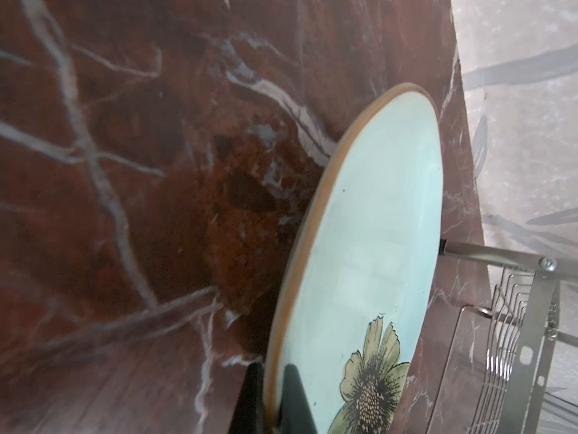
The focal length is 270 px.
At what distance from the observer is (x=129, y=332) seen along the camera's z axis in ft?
0.302

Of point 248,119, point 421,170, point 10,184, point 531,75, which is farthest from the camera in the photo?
point 531,75

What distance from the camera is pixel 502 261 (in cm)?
22.5

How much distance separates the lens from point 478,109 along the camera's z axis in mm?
314

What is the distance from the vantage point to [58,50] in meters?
0.073

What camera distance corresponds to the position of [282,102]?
0.126 meters

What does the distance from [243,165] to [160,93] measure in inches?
1.50

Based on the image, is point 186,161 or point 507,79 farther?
point 507,79

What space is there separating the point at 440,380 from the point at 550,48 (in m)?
0.338

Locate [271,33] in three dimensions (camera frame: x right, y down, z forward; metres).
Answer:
(-0.008, -0.072, 0.118)

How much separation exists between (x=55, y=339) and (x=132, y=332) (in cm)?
2.1

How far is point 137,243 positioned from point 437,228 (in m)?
0.198

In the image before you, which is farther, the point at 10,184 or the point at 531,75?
the point at 531,75

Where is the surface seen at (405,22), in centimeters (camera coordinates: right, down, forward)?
(7.6, -12.0, 18.7)

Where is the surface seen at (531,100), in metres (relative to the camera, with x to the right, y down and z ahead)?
(0.240, -0.107, 0.284)

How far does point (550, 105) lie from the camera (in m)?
0.279

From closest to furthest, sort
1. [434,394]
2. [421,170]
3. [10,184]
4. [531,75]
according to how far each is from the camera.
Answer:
[10,184], [421,170], [531,75], [434,394]

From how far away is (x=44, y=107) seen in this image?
72mm

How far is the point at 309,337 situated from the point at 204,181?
0.075 m

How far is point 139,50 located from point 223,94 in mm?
30

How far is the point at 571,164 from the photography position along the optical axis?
0.307m

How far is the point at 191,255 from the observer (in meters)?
0.104
